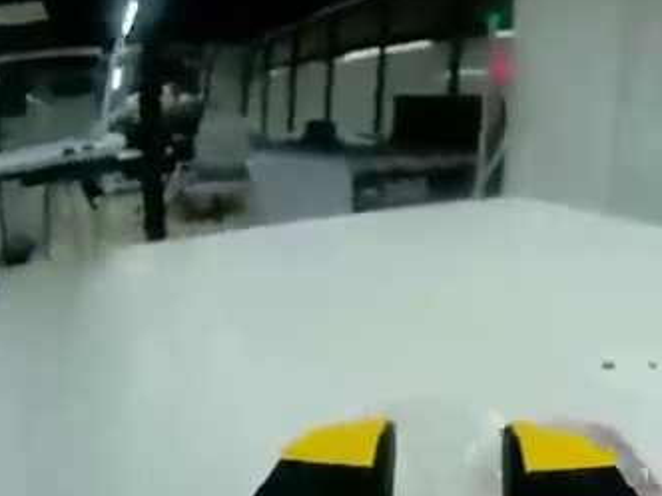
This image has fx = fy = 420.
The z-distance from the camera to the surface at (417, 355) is 10.5 inches.
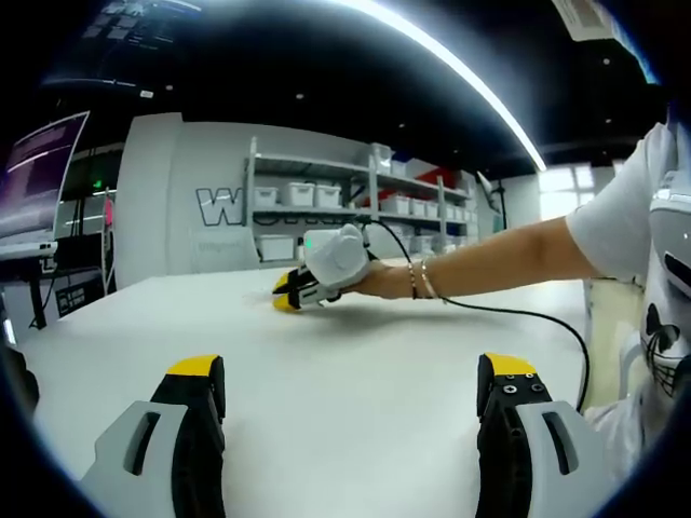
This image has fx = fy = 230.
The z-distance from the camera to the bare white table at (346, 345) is 9.0 inches.
